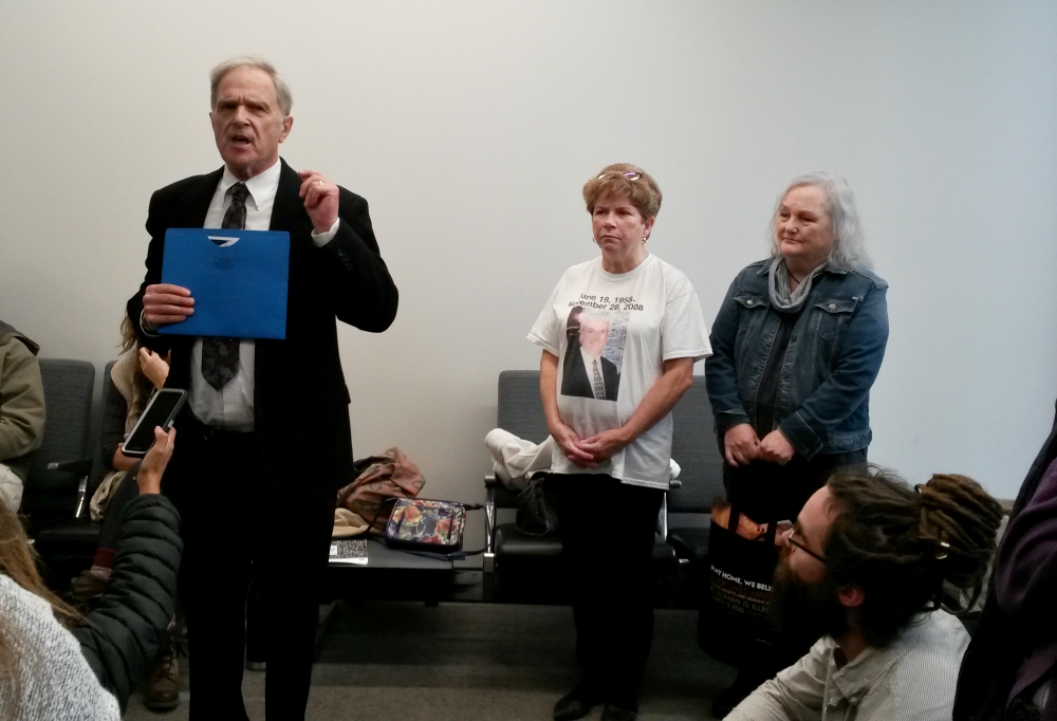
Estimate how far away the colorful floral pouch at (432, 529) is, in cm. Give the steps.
Edge pixels: (388, 522), (464, 529)
Physical size ≈ 27.3 cm
Apparent size = sqrt((464 - 388)^2 + (529 - 522)^2) = 76 px
Focal length ≈ 910 px
Depth = focal length * physical size / apparent size = 910 * 27.3 / 76 = 326.9 cm
